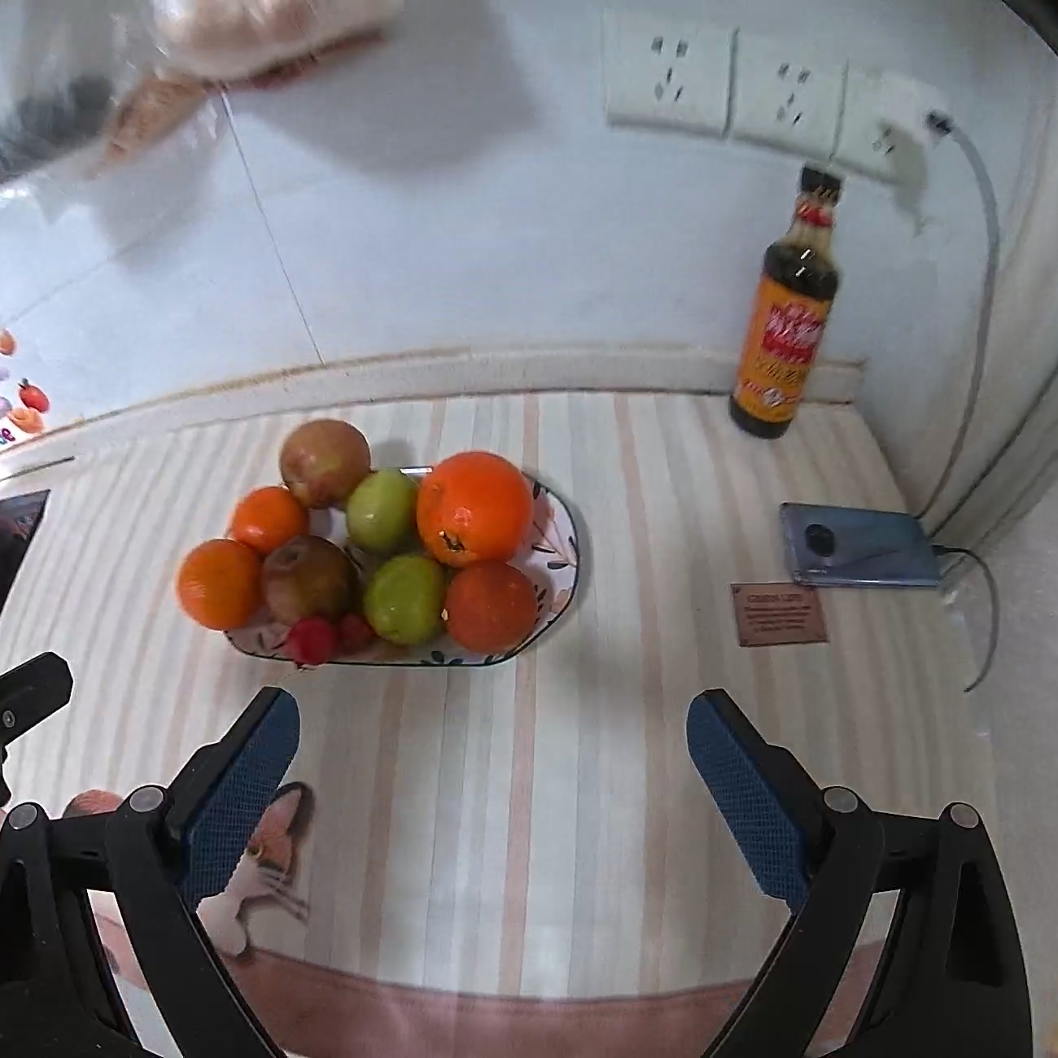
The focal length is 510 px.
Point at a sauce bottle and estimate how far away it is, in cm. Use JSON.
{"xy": [800, 277], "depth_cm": 27.0}
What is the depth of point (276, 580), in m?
0.300
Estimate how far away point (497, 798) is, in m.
0.277
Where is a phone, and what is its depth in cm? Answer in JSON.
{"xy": [831, 545], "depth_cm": 33.1}
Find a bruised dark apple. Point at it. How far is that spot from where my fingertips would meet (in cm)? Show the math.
Where the fingertips would meet: at (496, 692), depth ≈ 12.9 cm
Bruised dark apple: at (325, 456), depth ≈ 32.8 cm
Ahead = object depth − fingertip depth = 32.8 − 12.9 = 19.9 cm
Right of the fingertips ≈ -11.5 cm
Down from the fingertips ≈ -10.2 cm
Straight-line distance = √(ahead² + right² + down²) = √(19.9² + (-11.5)² + (-10.2)²) = 25.1 cm
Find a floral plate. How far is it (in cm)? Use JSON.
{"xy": [551, 548], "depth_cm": 34.4}
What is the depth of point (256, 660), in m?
0.339
